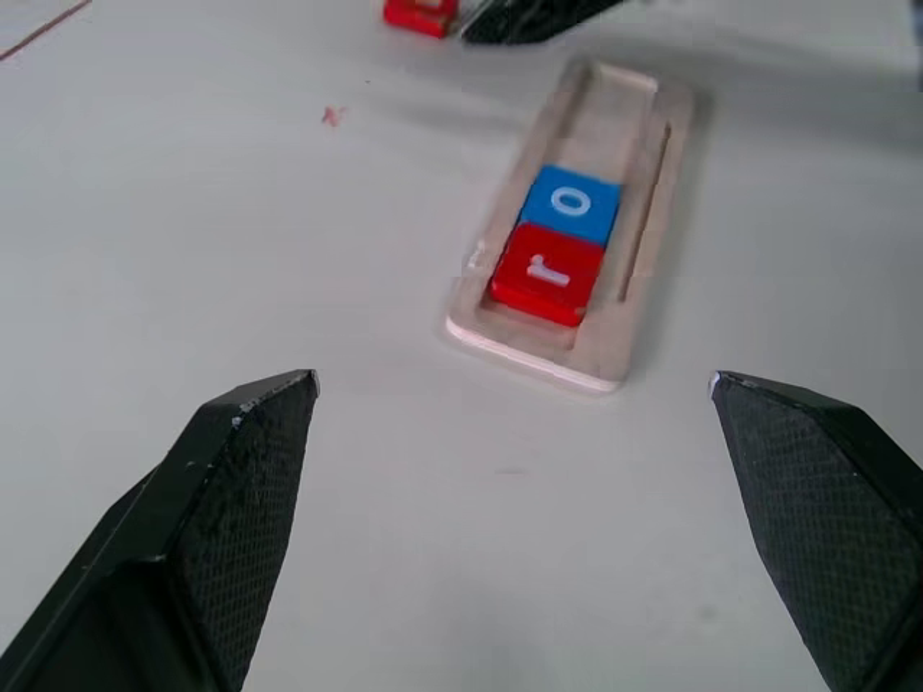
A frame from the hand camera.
Please say whether the red block seen at x=545, y=273 is too wide for gripper fingers that open to 1 cm. (yes/no)
Yes.
As the camera sees it, how much left or right, up or down, and forward or back does the blue block seen at x=568, y=202 need to travel to get to the red block seen at x=545, y=273?
1.1 cm to the left / 2.7 cm down / 1.8 cm back.
Is the blue block seen at x=568, y=202 too wide to fit between gripper fingers opened all the way to 1.5 cm? (yes/no)
Yes.
